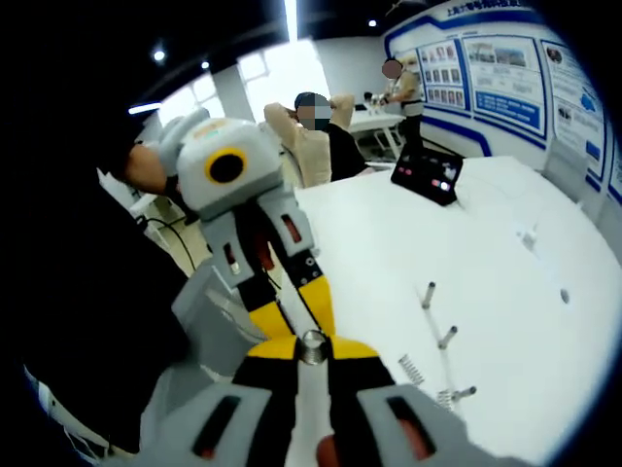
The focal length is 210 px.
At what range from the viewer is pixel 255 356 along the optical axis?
0.077 metres

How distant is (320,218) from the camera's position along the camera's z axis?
0.563 meters

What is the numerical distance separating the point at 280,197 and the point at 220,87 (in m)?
4.864

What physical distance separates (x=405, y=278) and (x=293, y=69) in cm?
456.4

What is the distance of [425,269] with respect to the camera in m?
0.344

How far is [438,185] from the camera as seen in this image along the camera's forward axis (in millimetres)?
478

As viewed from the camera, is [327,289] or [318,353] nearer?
[318,353]

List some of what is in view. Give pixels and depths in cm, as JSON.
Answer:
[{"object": "loose spring", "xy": [413, 368], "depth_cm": 22.4}]

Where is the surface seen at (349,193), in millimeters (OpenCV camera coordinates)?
(113, -155, 636)

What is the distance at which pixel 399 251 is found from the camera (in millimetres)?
397

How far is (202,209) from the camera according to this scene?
0.132 m

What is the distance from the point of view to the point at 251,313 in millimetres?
126

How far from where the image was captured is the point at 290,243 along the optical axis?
0.141 metres

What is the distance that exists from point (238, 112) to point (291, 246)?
469.4 cm

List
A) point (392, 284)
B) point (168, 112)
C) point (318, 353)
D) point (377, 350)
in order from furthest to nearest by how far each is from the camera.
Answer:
point (168, 112) → point (392, 284) → point (377, 350) → point (318, 353)

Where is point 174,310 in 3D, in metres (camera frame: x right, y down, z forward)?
(-0.195, 0.097, 0.224)

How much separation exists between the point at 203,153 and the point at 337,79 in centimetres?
461.3

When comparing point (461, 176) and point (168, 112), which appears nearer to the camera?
point (461, 176)
